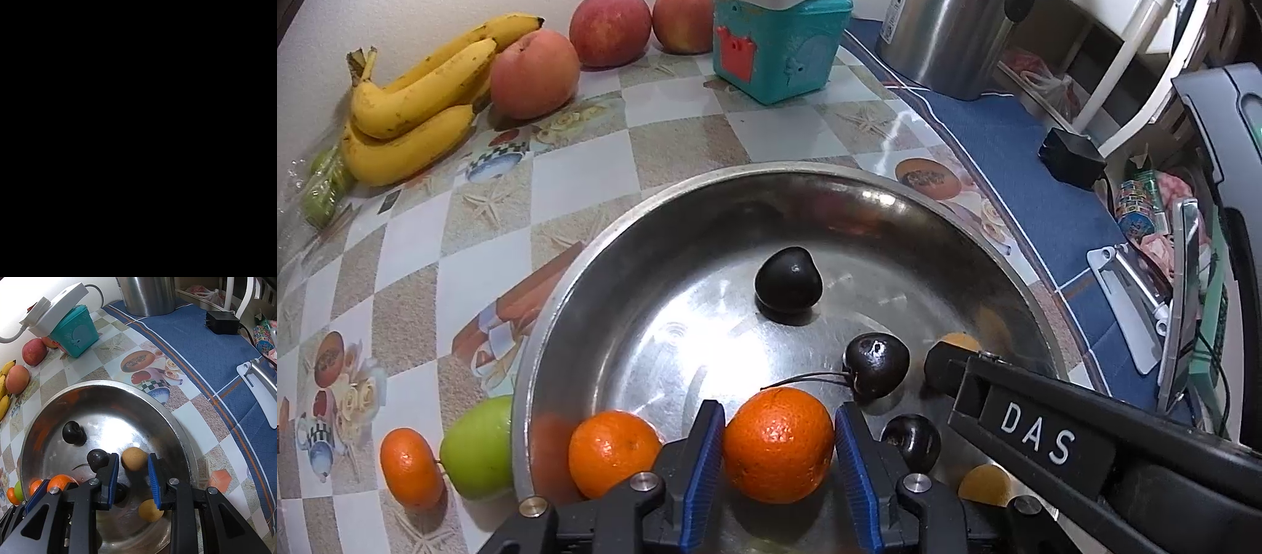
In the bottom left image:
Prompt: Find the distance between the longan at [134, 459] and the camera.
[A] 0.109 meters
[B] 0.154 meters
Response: A

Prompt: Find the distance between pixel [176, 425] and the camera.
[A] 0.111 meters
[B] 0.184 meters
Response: A

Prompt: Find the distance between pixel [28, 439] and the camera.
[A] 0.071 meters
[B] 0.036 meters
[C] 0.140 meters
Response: C

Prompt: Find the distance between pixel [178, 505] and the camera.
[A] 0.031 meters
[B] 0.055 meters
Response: B

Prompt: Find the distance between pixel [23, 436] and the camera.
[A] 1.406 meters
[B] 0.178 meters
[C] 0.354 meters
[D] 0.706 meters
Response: B

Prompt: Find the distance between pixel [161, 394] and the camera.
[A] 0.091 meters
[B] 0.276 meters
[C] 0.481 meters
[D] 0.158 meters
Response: D

